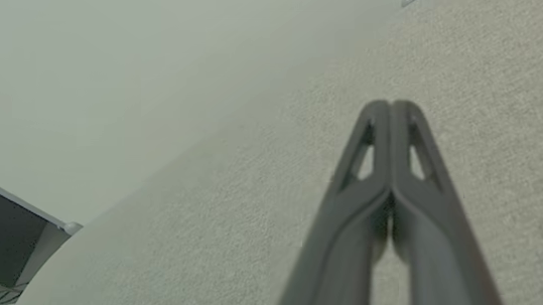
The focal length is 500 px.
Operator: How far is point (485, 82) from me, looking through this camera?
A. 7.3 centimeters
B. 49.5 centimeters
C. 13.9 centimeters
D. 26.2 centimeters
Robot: D.
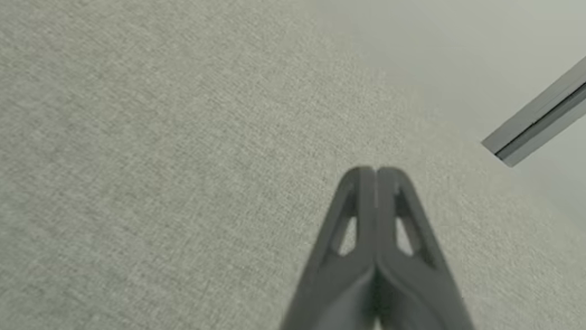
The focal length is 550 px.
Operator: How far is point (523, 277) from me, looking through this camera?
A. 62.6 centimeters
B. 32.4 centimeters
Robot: B.
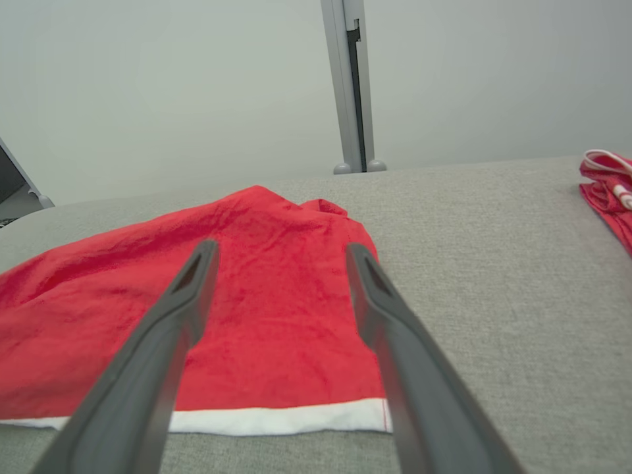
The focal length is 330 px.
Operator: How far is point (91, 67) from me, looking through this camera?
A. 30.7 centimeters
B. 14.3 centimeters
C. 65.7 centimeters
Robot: C.
